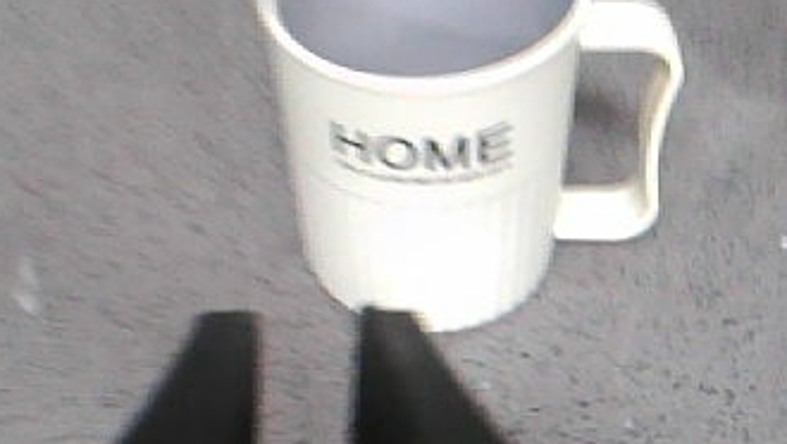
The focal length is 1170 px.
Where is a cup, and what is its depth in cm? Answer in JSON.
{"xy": [430, 20], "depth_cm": 35.0}
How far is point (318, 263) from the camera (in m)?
0.351
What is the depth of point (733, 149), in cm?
39.1
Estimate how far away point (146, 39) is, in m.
0.470
